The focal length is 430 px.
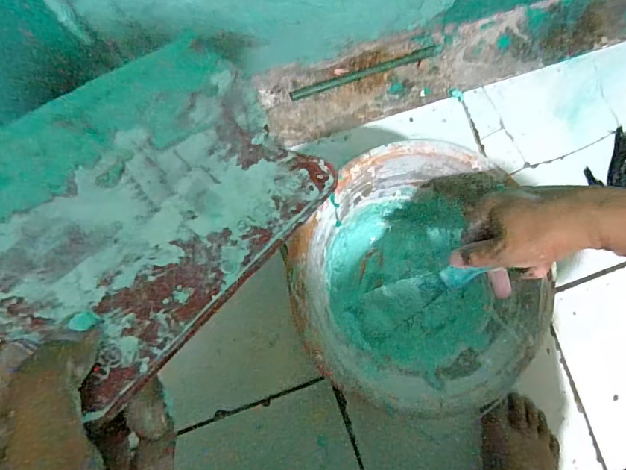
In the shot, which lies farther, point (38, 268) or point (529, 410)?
point (529, 410)

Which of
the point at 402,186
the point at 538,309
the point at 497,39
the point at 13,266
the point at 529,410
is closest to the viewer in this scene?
the point at 13,266

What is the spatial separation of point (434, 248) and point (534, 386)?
0.752 ft

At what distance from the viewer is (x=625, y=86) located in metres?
0.592

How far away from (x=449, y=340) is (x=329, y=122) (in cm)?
32.0

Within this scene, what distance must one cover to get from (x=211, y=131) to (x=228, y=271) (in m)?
0.088

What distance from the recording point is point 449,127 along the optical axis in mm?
580

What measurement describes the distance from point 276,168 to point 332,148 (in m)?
0.330

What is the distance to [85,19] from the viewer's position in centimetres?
35.5

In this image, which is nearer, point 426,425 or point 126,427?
point 126,427

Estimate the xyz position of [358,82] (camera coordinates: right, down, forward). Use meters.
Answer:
(0.063, -0.209, 0.585)

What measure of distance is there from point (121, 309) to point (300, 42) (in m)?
0.404

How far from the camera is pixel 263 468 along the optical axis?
0.542 m

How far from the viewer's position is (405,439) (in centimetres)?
54.2

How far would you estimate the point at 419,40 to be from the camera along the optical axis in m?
0.585

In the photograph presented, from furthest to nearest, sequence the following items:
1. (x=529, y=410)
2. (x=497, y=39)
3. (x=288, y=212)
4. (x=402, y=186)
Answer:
(x=497, y=39)
(x=529, y=410)
(x=402, y=186)
(x=288, y=212)

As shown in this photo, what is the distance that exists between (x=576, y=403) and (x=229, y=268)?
0.544 meters

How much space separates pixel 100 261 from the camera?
0.203 meters

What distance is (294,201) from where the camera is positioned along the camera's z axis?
24.5cm

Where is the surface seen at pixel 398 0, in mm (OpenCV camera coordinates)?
(97, -266, 481)

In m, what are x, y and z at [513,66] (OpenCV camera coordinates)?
(0.288, -0.241, 0.593)

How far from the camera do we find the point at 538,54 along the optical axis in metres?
0.593

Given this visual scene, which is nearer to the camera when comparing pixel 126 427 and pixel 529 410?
pixel 126 427
